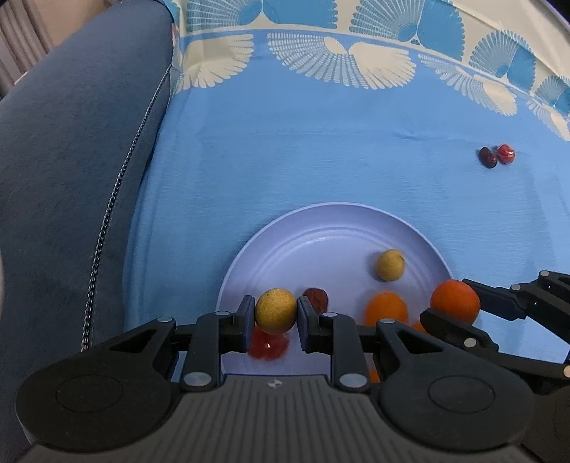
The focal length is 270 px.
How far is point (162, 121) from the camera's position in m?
0.306

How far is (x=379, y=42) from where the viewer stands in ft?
1.256

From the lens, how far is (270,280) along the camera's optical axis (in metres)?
0.211

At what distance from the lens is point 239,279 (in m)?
0.201

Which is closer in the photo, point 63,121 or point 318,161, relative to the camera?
point 63,121

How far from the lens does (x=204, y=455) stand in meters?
0.035

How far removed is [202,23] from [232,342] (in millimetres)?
487

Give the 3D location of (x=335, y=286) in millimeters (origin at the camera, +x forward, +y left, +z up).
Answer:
(212, -48, -40)

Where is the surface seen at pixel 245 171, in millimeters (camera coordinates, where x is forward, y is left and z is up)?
(275, 34, 71)

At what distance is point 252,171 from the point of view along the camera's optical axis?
0.901ft

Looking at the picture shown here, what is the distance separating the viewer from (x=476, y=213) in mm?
249

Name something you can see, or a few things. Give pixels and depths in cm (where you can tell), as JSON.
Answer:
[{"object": "red fruit", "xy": [506, 153]}, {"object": "dark red date", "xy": [316, 298]}, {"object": "blue sofa armrest", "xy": [71, 141], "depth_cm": 15.7}, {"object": "orange", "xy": [455, 302], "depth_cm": 14.1}, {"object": "yellow round fruit", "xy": [274, 311], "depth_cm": 13.4}, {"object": "pale lilac plate", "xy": [321, 228], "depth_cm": 22.7}]

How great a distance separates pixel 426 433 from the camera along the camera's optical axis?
36 millimetres

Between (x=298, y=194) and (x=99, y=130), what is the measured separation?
208 mm

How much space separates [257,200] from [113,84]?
205mm

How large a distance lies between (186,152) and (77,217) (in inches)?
6.04

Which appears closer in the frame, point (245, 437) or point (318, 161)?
point (245, 437)

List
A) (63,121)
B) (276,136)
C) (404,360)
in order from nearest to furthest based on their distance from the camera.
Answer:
(404,360), (63,121), (276,136)
